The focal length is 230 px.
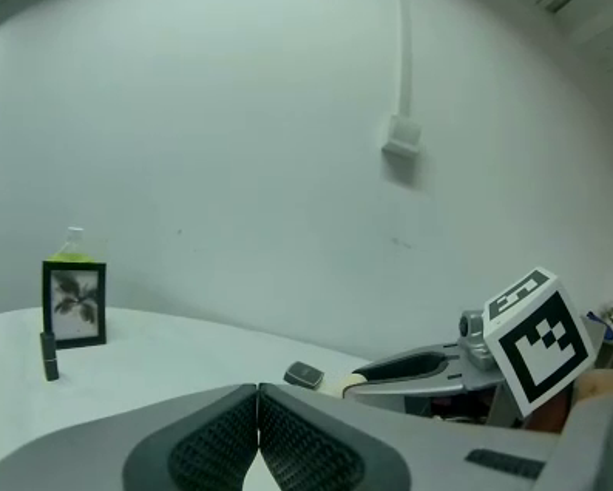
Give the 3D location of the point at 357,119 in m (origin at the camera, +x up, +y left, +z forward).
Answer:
(0.336, -0.144, 0.605)

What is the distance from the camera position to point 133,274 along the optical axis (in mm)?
559

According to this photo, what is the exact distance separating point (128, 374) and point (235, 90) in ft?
2.353

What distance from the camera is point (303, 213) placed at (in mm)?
600

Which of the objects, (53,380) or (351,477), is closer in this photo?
(351,477)

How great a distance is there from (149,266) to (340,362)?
0.585 metres

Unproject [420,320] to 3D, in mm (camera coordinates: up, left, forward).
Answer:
(-207, -335, 639)

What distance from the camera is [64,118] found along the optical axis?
0.515 metres

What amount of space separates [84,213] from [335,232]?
77.7 centimetres

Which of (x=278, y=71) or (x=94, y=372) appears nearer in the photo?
(x=94, y=372)

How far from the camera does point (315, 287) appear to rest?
0.608 meters

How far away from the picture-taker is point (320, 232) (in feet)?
1.986

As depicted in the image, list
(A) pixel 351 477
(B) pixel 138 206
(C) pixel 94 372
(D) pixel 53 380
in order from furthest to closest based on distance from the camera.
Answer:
(B) pixel 138 206
(C) pixel 94 372
(D) pixel 53 380
(A) pixel 351 477

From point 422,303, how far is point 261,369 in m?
0.479

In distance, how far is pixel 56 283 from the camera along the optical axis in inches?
9.74

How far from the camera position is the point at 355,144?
60.6 centimetres

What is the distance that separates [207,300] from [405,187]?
0.615 meters

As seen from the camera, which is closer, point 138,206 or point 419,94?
point 138,206

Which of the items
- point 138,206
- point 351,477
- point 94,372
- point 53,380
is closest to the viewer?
point 351,477

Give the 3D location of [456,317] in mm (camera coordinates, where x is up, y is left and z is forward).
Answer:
(-203, -459, 650)

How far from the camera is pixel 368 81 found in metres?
0.604

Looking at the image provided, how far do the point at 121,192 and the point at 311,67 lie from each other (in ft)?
2.146

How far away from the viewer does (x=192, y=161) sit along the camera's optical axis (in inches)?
22.42
